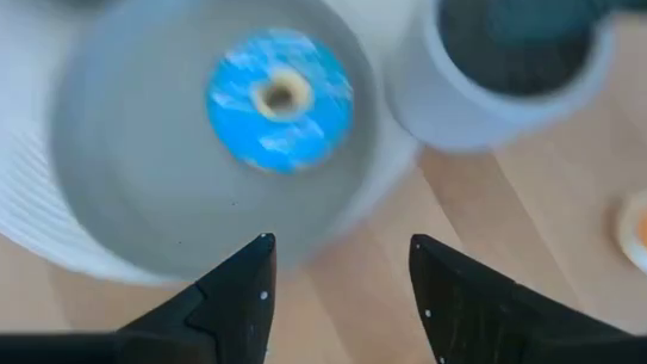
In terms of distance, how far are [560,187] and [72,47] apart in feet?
1.05

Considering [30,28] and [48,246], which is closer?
[48,246]

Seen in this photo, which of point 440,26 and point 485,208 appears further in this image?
point 485,208

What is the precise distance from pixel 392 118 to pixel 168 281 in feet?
0.55

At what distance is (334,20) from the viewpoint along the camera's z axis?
0.26 meters

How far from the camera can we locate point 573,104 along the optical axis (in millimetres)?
181

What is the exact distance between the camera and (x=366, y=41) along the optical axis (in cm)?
25.6

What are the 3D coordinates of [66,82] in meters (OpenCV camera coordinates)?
(-0.156, -0.060, 0.230)

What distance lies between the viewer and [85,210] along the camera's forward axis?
22.0 cm

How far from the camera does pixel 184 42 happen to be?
0.25m

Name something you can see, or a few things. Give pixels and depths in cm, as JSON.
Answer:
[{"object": "blue donut", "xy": [280, 96], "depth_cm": 21.9}]

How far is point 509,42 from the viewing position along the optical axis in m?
0.18

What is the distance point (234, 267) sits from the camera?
7.8 centimetres

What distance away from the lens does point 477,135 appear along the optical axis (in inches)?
8.44

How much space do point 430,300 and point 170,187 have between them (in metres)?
0.19

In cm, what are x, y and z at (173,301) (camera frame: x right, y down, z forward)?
(-2.6, 2.0, 6.5)

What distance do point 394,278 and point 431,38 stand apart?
0.13m

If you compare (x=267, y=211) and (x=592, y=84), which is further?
(x=267, y=211)
